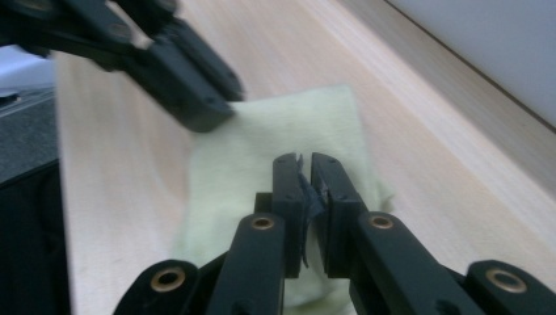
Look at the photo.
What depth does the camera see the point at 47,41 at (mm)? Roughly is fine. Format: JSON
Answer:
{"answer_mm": 89}
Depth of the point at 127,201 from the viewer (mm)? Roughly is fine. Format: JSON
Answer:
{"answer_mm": 146}
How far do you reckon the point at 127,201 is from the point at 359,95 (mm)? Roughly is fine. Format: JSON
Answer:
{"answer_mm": 144}
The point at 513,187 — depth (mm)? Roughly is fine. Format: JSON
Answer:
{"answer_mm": 137}
